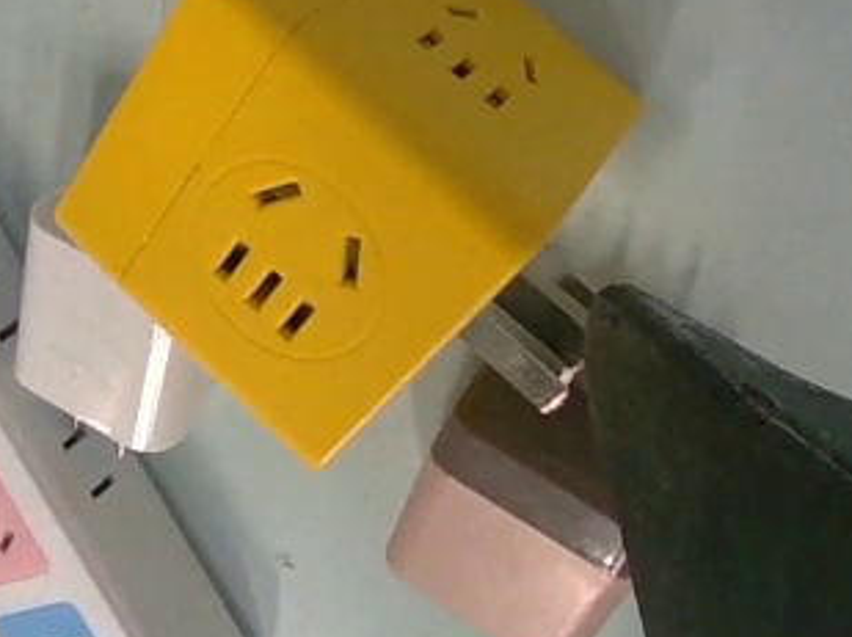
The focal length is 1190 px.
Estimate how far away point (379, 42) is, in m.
0.16
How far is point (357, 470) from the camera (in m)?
0.26
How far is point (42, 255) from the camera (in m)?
0.24
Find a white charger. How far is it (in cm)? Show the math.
Pixel: (111, 370)
Opposite edges: (24, 271), (169, 445)
Span in pixels = sqrt((169 - 24)**2 + (445 - 271)**2) = 226 px
Physical span ~ 4.7 cm
Distance from the camera = focal length * physical span / span in pixels = 1190 * 4.7 / 226 = 24.7 cm
